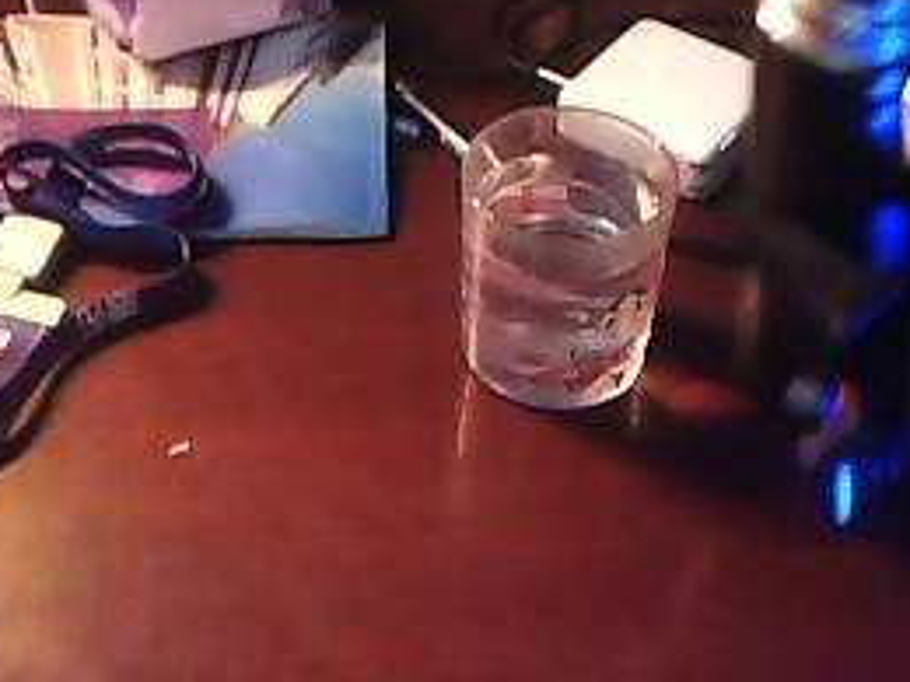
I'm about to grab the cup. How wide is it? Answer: About 73 mm, judging by the image.
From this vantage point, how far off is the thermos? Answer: That's 424 mm.
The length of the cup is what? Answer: 118 mm or so.
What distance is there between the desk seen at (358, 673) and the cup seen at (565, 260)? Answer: It's about 159 mm.
